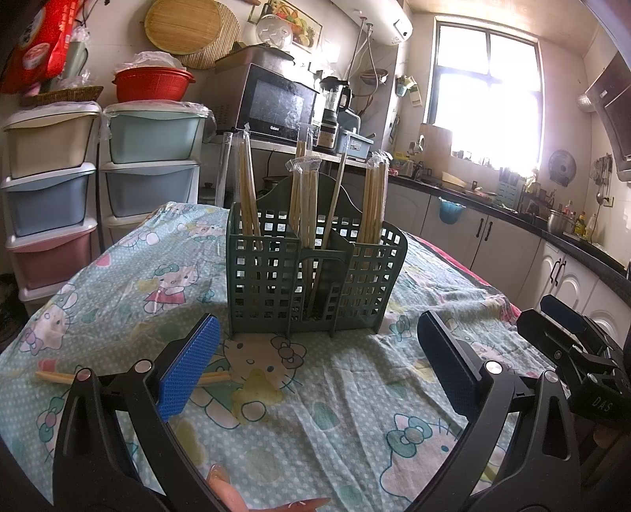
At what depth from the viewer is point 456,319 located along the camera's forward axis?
0.30 metres

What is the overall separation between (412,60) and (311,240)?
242.4 cm

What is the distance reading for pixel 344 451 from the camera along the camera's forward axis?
12.6 cm

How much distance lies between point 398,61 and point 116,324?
2320 millimetres

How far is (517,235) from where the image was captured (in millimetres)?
1103

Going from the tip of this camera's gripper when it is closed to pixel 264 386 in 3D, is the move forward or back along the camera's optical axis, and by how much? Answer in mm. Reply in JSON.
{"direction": "forward", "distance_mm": 42}

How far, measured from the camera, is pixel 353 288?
9.41 inches

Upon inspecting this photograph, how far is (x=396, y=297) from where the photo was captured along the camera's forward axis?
0.35m

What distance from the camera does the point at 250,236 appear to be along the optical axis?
192mm

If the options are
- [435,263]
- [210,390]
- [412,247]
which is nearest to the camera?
[210,390]

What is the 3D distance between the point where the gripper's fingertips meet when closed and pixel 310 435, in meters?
0.10

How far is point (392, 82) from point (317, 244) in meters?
1.98

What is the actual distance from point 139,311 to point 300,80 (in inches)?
59.71

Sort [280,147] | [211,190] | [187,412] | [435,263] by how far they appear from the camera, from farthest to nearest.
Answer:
[211,190] > [280,147] > [435,263] > [187,412]

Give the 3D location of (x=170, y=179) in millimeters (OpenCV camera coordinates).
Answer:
(-427, -211, 605)

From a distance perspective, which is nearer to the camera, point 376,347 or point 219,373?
point 219,373

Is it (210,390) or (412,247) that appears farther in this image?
(412,247)

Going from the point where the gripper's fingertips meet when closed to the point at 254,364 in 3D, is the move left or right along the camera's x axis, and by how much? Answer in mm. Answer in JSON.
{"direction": "left", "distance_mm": 53}

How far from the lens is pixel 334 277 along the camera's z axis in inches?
9.04

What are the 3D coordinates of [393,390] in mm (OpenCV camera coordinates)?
(71, 125, 186)

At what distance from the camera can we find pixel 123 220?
535 mm

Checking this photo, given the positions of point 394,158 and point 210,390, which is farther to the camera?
point 394,158

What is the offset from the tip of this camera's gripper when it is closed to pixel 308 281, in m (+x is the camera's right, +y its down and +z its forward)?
(-0.005, -0.007, 0.095)

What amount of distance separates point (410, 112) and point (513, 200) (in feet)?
3.82

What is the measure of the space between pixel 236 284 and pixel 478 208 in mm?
1507

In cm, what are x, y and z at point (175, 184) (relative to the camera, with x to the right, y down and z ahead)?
(-42.2, -20.4, 63.0)

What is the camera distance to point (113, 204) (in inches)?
20.19
